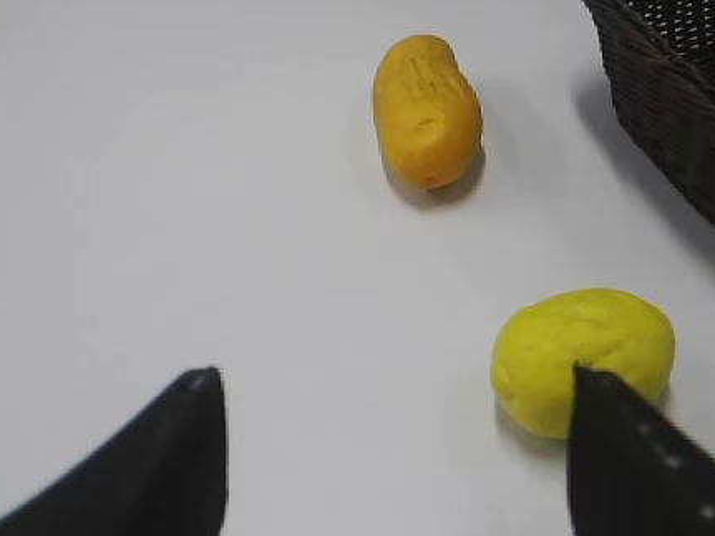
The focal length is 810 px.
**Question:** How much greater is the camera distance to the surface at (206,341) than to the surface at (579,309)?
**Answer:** 3.1 in

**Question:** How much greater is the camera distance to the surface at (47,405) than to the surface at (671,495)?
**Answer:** 12.2 in

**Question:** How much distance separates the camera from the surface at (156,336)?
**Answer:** 16.3 in

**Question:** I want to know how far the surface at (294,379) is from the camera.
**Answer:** 15.3 in

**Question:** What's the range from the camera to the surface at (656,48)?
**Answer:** 14.8 in

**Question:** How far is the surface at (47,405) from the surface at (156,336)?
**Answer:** 2.3 in

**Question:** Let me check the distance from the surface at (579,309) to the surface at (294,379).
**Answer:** 5.4 in

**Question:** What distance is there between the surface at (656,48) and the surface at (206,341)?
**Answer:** 10.1 in

